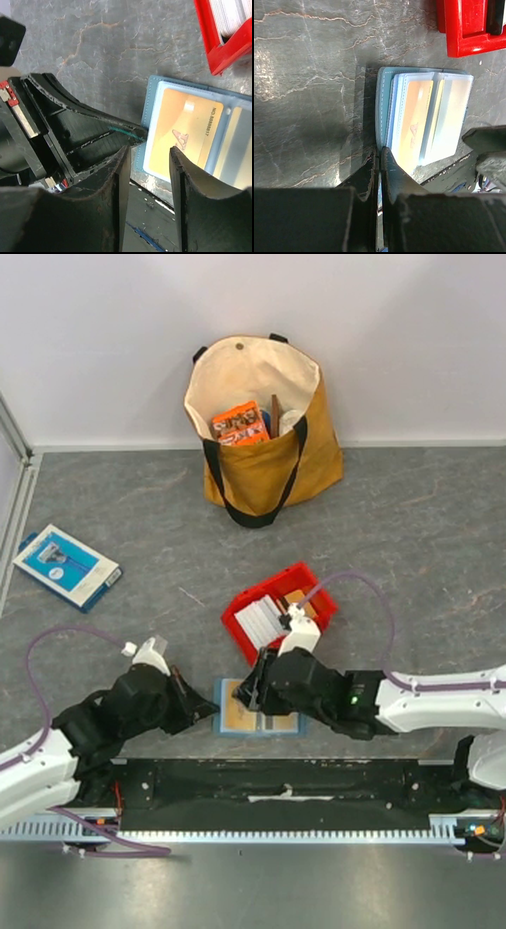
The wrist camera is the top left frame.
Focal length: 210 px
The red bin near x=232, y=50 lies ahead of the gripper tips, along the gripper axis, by 15 mm.
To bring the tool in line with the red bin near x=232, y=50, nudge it right.
